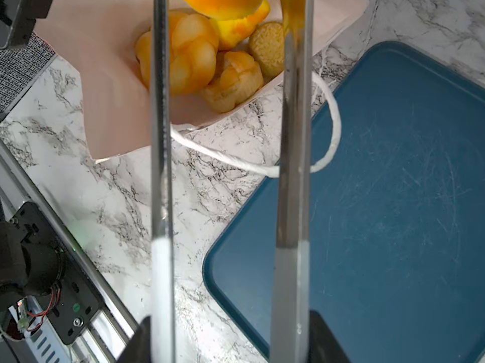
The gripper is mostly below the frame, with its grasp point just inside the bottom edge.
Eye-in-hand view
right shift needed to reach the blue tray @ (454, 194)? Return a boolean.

true

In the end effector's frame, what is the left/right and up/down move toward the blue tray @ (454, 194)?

right 0.250 m, down 0.127 m

